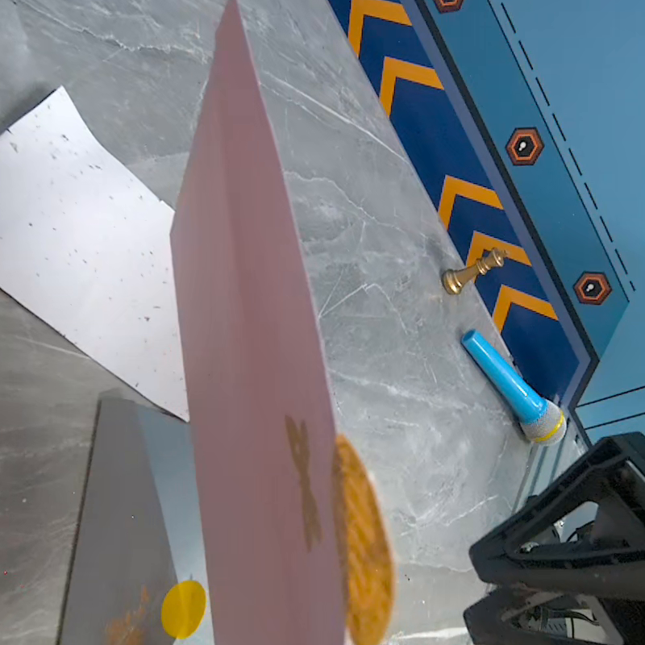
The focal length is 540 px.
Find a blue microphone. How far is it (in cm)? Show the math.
Position in the image: (509, 387)
Edges: (466, 351), (560, 438)
Apparent size = sqrt((560 - 466)**2 + (438 - 351)**2) = 128 px
Real size ~ 15.3 cm
Depth = focal length * real size / apparent size = 540 * 15.3 / 128 = 64.5 cm
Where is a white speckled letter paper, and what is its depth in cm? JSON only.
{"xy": [61, 244], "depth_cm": 31.5}
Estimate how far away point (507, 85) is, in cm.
66.8
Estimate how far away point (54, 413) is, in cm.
28.3
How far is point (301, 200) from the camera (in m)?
0.492
